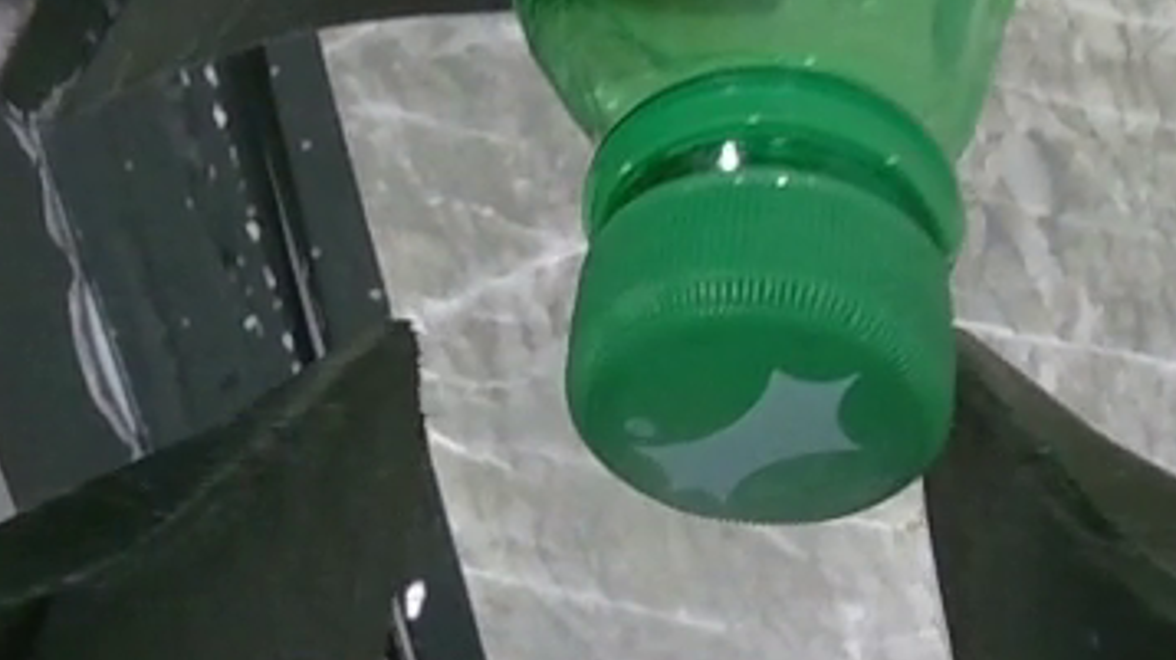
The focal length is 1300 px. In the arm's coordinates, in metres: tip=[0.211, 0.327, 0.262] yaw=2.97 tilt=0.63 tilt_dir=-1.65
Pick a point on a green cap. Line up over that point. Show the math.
Green cap: at (770, 375)
Where the gripper would land: (759, 52)
Gap right in the image ≈ 0.013 m
Gap up in the image ≈ 0.018 m (measured in the arm's xy plane; from this camera angle, the point appears below the landing spot)
Image right, in the arm's axes = (cos(yaw), sin(yaw)) = (cos(2.97), sin(2.97)) = (-0.985, 0.171)
Image up, in the arm's axes = (-sin(yaw), cos(yaw)) = (-0.171, -0.985)
Move = gap right · image right + gap up · image up = 0.013 · (-0.985, 0.171) + 0.018 · (-0.171, -0.985) = (-0.016, -0.016) m
Target = tip + move = (0.211, 0.327) + (-0.016, -0.016) = (0.195, 0.311) m
Distance to move = √((-0.016)² + (-0.016)²) = 0.023 m
Already lined up (within 0.02 m)? 0.023 ≥ 0.02, so no
